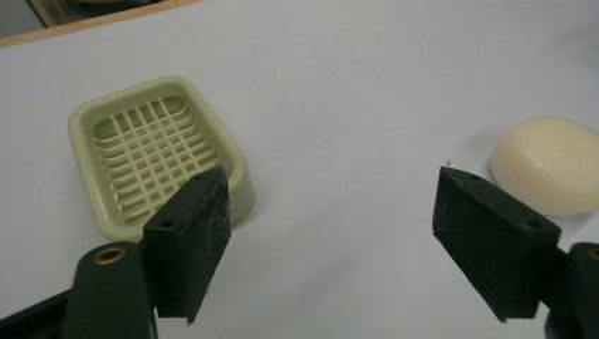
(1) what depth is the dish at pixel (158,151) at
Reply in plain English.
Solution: Close to 20.3 centimeters.
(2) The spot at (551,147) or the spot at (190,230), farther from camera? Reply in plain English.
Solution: That would be the spot at (551,147).
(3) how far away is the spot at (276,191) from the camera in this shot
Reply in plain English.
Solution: It's 20.6 centimeters away.
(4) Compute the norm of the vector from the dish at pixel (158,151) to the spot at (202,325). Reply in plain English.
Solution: Around 11.2 centimeters.
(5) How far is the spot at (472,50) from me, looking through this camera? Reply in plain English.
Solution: It's about 31.5 centimeters away.
